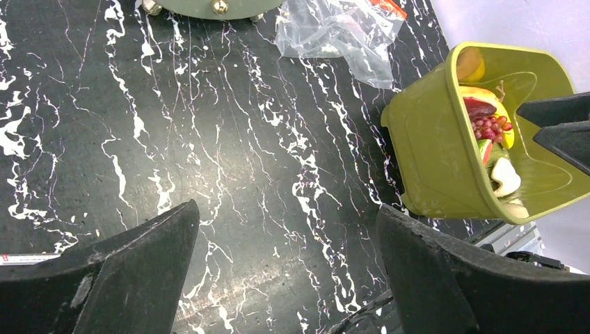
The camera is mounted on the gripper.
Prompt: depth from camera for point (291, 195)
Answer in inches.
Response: approximately 17.7 in

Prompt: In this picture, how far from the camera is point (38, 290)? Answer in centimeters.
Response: approximately 5.6 cm

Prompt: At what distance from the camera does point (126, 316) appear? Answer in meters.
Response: approximately 0.086 m

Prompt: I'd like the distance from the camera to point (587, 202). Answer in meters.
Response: approximately 0.622 m

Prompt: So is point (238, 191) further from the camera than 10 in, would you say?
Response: yes

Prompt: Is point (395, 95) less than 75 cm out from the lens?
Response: yes

